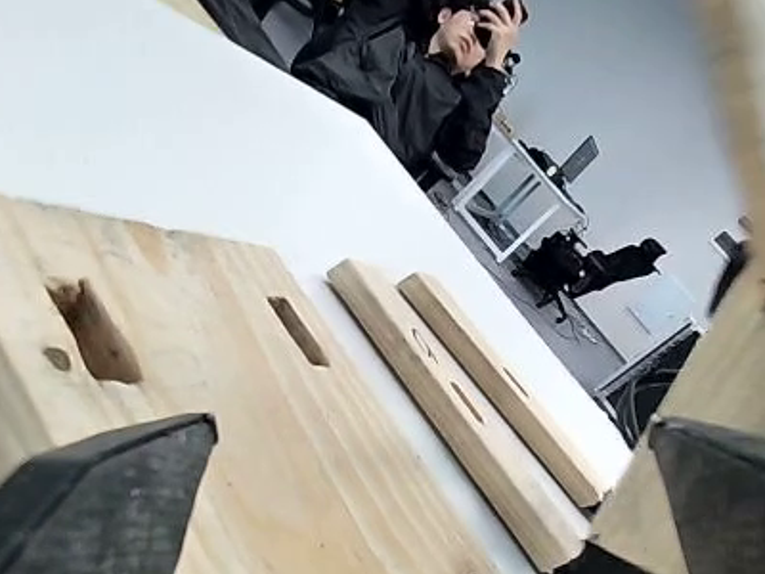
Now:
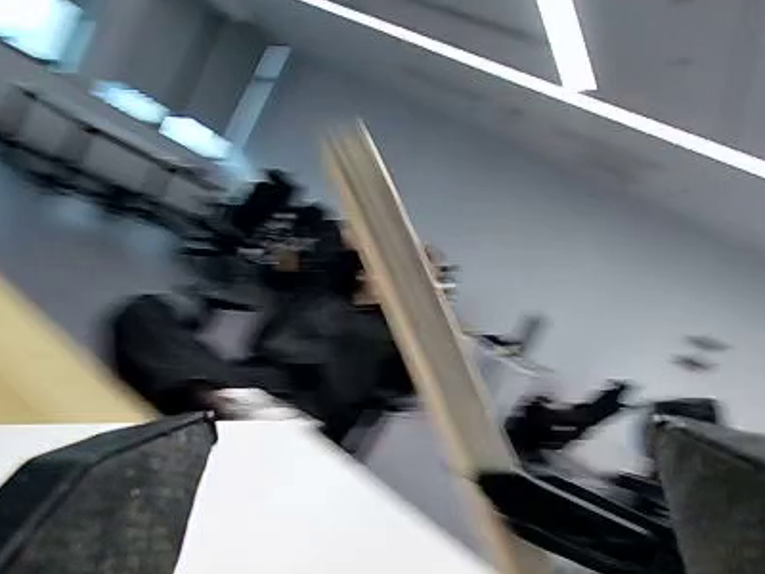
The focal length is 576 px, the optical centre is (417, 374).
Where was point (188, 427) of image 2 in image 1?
on the gripper
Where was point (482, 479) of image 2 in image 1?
moved
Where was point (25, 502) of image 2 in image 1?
on the gripper
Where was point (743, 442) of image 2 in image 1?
on the gripper
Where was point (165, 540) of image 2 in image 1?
on the gripper
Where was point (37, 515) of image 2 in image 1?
on the gripper
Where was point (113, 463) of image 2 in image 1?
on the gripper
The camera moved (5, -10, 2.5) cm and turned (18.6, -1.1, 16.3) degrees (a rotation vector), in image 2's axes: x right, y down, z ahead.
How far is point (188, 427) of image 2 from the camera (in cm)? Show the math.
In image 1: it moves with the camera, so can't triangulate
Depth by eye ~ 8.7 cm
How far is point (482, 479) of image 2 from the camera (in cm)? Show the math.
In image 1: it moved, so can't triangulate
Depth by eye ~ 25.4 cm
